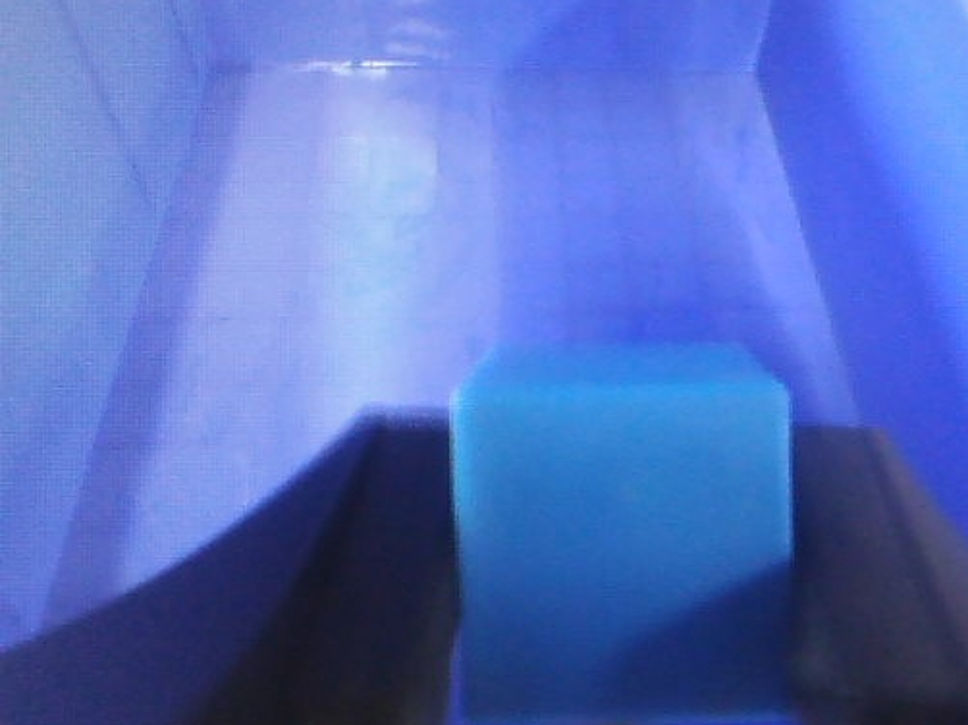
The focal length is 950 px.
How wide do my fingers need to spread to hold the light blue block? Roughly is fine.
3cm.
